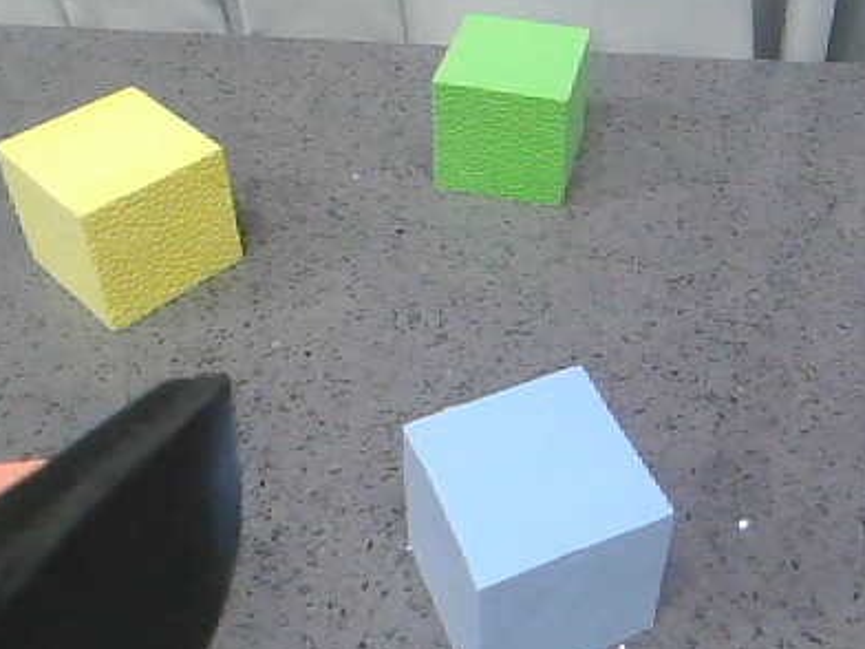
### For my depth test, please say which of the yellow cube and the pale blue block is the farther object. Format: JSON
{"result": "yellow cube"}

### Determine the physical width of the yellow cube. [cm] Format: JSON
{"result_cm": 8.9}

